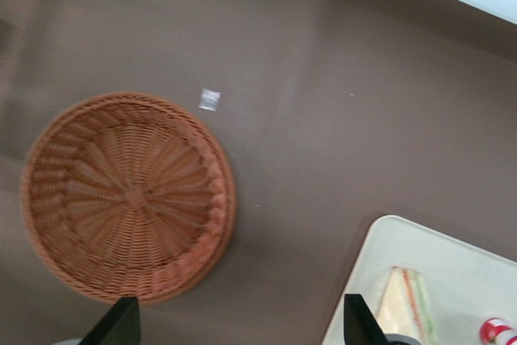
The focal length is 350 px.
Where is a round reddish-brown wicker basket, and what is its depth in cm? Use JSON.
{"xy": [128, 185], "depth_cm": 52.1}
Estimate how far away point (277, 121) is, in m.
0.532
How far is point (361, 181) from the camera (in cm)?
53.8
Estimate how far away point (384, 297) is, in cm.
53.9
